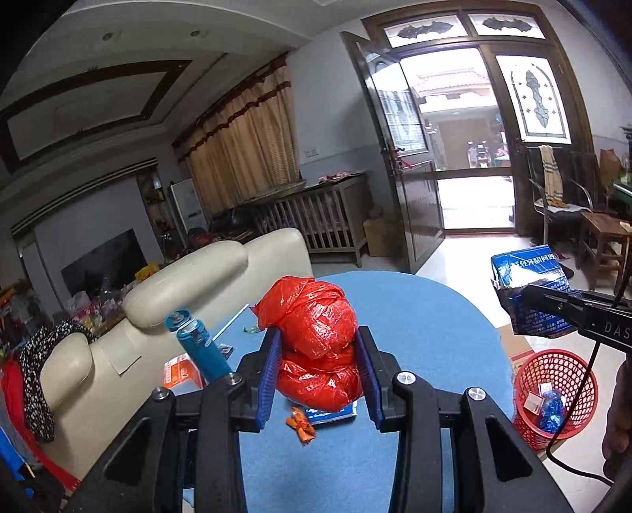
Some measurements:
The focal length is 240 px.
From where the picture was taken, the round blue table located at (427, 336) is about 510 mm away.
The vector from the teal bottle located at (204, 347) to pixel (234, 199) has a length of 3892 mm.
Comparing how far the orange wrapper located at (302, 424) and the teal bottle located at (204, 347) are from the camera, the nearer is the orange wrapper.
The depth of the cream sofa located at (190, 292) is 747 mm.
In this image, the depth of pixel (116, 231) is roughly 3294 mm.
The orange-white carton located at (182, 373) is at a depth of 502 mm.
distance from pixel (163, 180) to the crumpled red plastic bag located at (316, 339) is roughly 5417 mm
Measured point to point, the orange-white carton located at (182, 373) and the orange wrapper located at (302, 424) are 339 mm apart.
